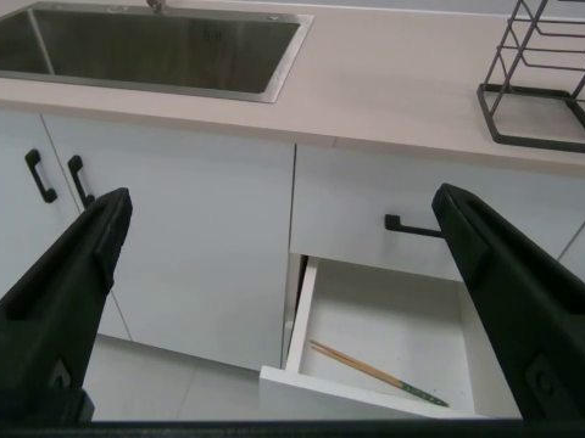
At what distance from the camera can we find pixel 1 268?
846 mm

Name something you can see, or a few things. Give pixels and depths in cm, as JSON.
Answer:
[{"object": "drawer", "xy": [296, 352], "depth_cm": 58.4}]

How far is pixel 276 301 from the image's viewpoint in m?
0.754

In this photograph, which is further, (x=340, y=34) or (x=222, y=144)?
(x=340, y=34)

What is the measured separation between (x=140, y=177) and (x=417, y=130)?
40.7 cm

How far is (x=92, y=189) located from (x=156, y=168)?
0.140 metres

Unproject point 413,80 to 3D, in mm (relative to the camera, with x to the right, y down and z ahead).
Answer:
(188, -217, 650)

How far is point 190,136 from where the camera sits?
1.800ft

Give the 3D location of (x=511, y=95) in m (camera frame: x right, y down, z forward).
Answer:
(0.314, -0.179, 0.612)

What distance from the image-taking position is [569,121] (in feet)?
1.821

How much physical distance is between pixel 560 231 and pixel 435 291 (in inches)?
12.59

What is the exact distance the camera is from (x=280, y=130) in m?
0.508

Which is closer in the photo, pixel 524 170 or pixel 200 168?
pixel 524 170

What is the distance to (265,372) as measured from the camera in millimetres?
527

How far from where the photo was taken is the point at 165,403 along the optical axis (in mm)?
957

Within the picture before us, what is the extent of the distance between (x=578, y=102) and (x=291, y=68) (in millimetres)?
403

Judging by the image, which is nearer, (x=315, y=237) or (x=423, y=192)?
(x=423, y=192)

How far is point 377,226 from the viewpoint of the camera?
1.987 ft
